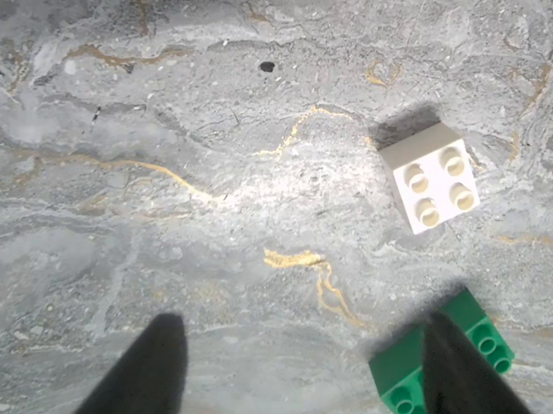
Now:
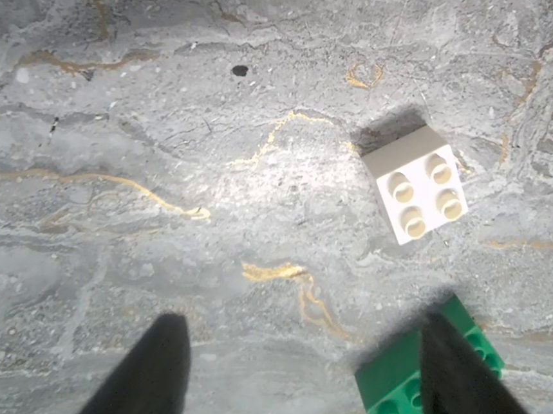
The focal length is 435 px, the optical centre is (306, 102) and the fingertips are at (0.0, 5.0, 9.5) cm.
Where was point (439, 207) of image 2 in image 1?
[452, 199]
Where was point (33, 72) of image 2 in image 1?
[80, 64]
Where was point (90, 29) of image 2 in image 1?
[132, 26]
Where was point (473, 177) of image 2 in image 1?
[485, 173]
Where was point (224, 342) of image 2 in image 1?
[245, 326]
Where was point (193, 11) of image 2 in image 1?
[226, 10]
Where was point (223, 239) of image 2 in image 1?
[247, 226]
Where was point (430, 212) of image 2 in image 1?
[444, 203]
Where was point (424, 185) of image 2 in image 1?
[439, 177]
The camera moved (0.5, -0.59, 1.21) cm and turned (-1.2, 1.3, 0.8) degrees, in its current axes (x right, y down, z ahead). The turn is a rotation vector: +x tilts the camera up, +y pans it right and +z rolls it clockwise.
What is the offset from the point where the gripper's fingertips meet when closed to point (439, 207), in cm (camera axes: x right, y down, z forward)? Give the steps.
Same point in image 1: (452, 199)
Lens distortion: small
With the camera's turn undone = (452, 199) rotated by (1.2, -1.3, -0.8) degrees = (442, 187)
Disparity in y = 187 - 207 = -20 px
Pixels from centre = 187 - 102 = 85 px
Depth = (focal length * move down - pixels from centre * move ahead) / disparity = (435 * (-0.59) - 85 * 1.21) / (-20) = (-256.65 - 102.85) / (-20) = -359.5 / (-20) = 18.0 cm
Right of the camera: about 5.5 cm
Down from the camera: about 4.1 cm
From the fingertips = (right, down, depth) - fingertips = (5.5, 4.1, 18.0) - (0.0, 5.0, 9.5) = (5.5, -0.9, 8.5) cm
Between the fingers? no
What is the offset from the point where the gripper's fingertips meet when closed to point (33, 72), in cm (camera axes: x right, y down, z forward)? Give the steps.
Same point in image 1: (80, 64)
Lens distortion: small
With the camera's turn undone = (80, 64) rotated by (1.2, -1.3, -0.8) degrees = (66, 58)
Disparity in x = 66 - 33 = 33 px
Pixels from centre = 66 - 306 = -240 px
Depth = (focal length * move right - pixels from centre * move ahead) / disparity = (435 * 0.5 - (-240) * 1.21) / 33 = (217.5 - (-290.4)) / 33 = 507.9 / 33 = 15.4 cm
Right of the camera = (x - centre x) * depth / focal length = (33 - 306) * 15.4 / 435 = -9.7 cm
Down from the camera = (y - centre y) * depth / focal length = (72 - 102) * 15.4 / 435 = -1.1 cm
From the fingertips = (right, down, depth) - fingertips = (-9.7, -1.1, 15.4) - (0.0, 5.0, 9.5) = (-9.7, -6.1, 5.9) cm
Between the fingers? no
